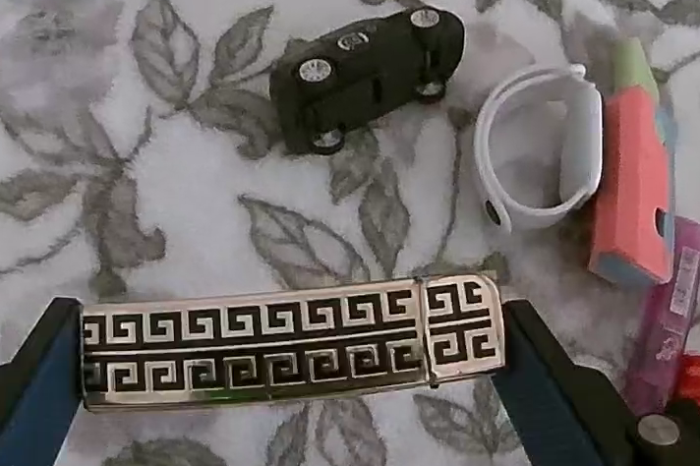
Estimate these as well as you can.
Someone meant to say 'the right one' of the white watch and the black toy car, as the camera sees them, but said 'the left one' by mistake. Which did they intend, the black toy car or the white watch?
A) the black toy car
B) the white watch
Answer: B) the white watch
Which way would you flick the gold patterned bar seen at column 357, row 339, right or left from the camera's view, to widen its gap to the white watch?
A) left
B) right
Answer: A) left
